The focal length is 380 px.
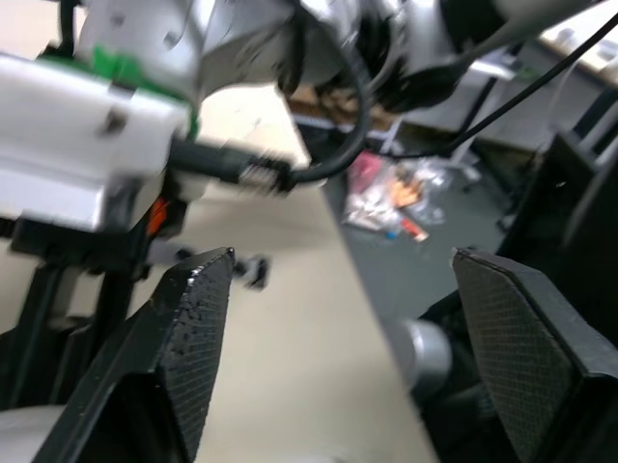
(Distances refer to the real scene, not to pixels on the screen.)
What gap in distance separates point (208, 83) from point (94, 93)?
9.6 centimetres

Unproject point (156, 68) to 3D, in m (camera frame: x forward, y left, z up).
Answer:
(0.137, 0.056, 0.060)

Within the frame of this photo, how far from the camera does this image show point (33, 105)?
78mm

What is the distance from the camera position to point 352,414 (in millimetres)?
190

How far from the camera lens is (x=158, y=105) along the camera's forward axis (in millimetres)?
88

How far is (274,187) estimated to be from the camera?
0.363ft

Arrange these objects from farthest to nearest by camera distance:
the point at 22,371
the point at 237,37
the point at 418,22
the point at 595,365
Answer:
the point at 418,22 > the point at 237,37 > the point at 22,371 > the point at 595,365

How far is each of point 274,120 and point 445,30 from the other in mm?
196

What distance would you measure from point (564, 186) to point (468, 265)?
38.5 centimetres

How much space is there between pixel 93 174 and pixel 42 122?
1.4cm

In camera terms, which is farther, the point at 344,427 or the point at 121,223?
the point at 344,427

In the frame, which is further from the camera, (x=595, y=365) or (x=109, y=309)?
(x=109, y=309)

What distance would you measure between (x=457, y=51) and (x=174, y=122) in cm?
22.9

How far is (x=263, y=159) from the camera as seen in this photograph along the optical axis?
10.6 cm

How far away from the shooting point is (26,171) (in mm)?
82

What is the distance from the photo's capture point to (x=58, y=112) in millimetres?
79

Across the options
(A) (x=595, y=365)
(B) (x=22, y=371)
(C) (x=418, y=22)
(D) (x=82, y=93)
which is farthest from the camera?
(C) (x=418, y=22)

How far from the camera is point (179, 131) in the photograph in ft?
0.321

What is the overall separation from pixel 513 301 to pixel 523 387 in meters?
0.016

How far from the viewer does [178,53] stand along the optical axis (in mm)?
141

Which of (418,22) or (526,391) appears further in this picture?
(418,22)

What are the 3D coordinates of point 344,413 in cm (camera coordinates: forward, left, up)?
(18.9, -1.7, -9.1)

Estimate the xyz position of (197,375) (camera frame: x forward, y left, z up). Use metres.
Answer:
(0.071, 0.021, -0.027)
